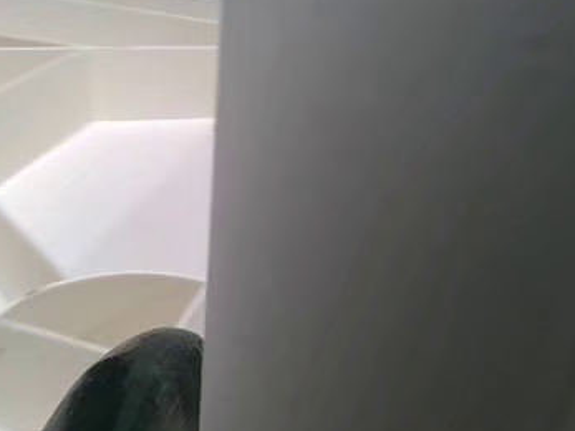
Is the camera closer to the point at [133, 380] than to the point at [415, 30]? No
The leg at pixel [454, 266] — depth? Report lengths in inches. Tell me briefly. 1.9 inches or so.
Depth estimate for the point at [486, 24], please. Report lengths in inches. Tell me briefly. About 1.7 inches from the camera.
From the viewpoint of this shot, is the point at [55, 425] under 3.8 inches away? Yes
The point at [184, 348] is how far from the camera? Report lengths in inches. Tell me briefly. Roughly 3.2 inches from the viewpoint.
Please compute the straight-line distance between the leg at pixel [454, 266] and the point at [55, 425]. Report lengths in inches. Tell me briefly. 1.7 inches
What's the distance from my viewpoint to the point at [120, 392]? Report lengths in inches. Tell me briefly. Looks like 2.7 inches.
